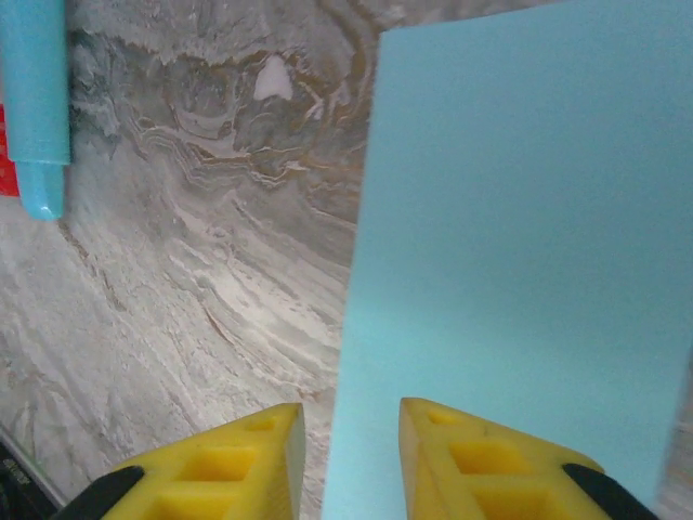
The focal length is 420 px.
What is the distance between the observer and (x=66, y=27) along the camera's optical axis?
10.69 inches

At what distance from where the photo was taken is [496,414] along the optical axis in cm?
12.7

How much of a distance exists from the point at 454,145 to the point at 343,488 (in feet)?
0.432

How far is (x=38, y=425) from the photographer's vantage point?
34.0 cm

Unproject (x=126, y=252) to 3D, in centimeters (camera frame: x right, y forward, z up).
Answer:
(-12.9, 24.4, 0.4)

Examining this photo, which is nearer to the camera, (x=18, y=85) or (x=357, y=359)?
(x=357, y=359)

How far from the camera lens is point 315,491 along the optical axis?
0.559 feet

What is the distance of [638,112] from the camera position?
0.103m

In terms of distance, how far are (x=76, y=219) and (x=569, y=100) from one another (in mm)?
293

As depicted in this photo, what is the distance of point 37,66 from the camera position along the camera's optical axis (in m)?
0.246

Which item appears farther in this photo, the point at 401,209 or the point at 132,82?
the point at 132,82

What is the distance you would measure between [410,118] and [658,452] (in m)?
0.115

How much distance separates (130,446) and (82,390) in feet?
0.212

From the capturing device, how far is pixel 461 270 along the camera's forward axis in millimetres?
131

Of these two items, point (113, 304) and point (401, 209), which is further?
point (113, 304)

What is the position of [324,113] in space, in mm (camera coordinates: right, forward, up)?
(-9, 157, 55)

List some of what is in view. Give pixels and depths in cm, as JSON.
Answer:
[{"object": "slim turquoise stick", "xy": [34, 98], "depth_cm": 24.8}]

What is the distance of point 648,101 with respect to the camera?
101 millimetres
